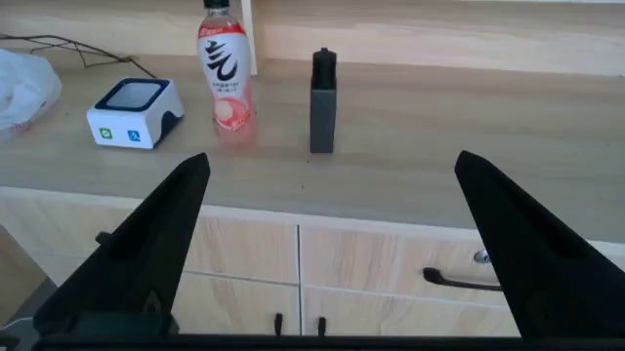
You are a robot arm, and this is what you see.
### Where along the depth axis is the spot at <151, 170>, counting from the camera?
44.6 cm

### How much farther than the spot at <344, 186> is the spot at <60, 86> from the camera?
21.7 cm

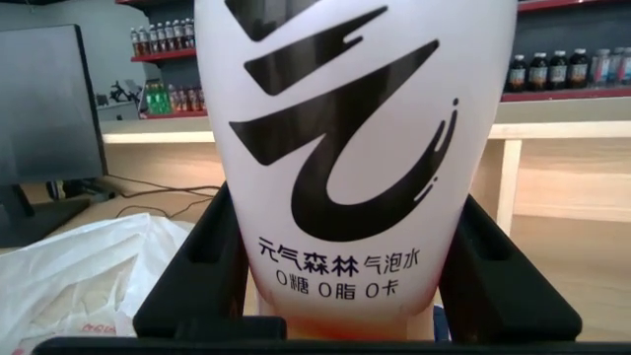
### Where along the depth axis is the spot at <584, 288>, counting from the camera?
35.8 cm

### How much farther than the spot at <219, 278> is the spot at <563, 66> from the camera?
98.2 cm

